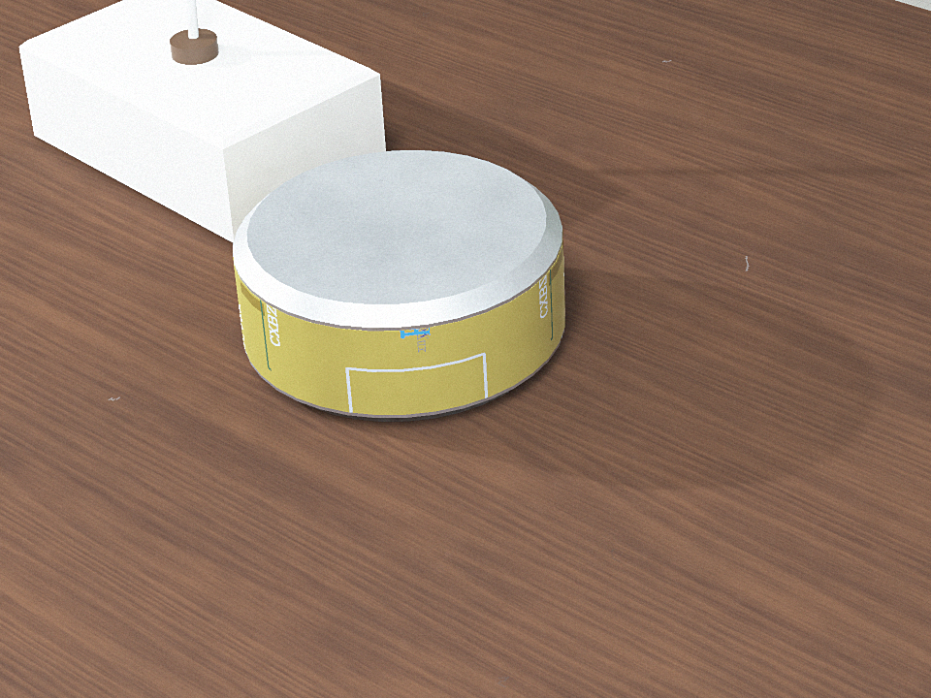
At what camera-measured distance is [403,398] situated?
0.573 meters

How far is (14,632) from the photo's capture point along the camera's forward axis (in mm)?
521

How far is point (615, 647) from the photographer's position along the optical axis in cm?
50.7

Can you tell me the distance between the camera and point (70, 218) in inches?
26.54

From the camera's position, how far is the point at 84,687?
50.5 centimetres

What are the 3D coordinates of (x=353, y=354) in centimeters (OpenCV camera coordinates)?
(-2.7, 0.1, 56.7)

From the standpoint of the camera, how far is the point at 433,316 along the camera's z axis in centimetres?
56.2

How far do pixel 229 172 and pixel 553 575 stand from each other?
174mm

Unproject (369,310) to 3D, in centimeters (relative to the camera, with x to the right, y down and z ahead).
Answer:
(-2.3, -0.9, 56.2)

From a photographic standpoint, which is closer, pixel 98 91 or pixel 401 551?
pixel 401 551

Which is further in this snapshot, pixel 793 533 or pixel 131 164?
pixel 131 164

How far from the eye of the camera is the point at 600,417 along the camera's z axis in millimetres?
579

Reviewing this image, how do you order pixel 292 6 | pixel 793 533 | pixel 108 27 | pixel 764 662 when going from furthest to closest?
pixel 292 6
pixel 108 27
pixel 793 533
pixel 764 662

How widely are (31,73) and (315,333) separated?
7.06 inches

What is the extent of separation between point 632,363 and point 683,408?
24 millimetres

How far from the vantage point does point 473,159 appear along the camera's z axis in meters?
0.620

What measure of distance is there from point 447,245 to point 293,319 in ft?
0.146
